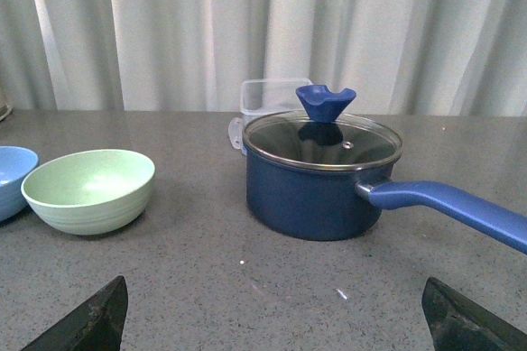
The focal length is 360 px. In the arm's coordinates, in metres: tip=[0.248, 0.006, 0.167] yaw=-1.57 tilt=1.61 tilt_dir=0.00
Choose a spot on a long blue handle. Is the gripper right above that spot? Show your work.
Long blue handle: at (505, 226)
Where the gripper would land: below the picture
Error right in the picture ≈ 0.166 m
Error up in the picture ≈ 0.122 m
Picture right, in the arm's axes = (cos(yaw), sin(yaw)) = (cos(-1.57), sin(-1.57)) = (0.001, -1.000)
Picture up, in the arm's axes = (-sin(yaw), cos(yaw)) = (1.000, 0.001)
Move = error right × picture right + error up × picture up = 0.166 × (0.001, -1.000) + 0.122 × (1.000, 0.001) = (0.122, -0.166) m
Target = tip + move = (0.248, 0.006) + (0.122, -0.166) = (0.370, -0.160) m
Distance to move = √(0.122² + (-0.166)²) = 0.206 m
Lined up (within 0.02 m)? 0.206 ≥ 0.02, so no
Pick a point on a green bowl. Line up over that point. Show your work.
Green bowl: at (92, 191)
Where the gripper would land: below the picture
Error right in the picture ≈ -0.192 m
Error up in the picture ≈ 0.322 m
Picture right, in the arm's axes = (cos(yaw), sin(yaw)) = (cos(-1.57), sin(-1.57)) = (0.001, -1.000)
Picture up, in the arm's axes = (-sin(yaw), cos(yaw)) = (1.000, 0.001)
Move = error right × picture right + error up × picture up = -0.192 × (0.001, -1.000) + 0.322 × (1.000, 0.001) = (0.322, 0.192) m
Target = tip + move = (0.248, 0.006) + (0.322, 0.192) = (0.570, 0.198) m
Distance to move = √(0.322² + 0.192²) = 0.375 m
Lined up to begin with (within 0.02 m)? 0.375 ≥ 0.02, so no
